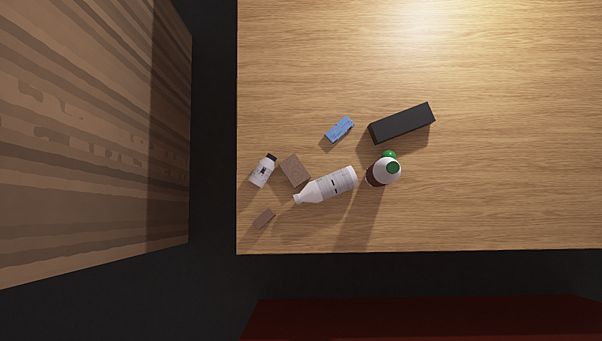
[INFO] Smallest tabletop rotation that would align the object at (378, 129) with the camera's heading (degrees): 68
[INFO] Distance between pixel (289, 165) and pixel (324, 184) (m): 0.12
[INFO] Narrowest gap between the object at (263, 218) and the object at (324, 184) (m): 0.07
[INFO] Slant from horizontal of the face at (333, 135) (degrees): 1
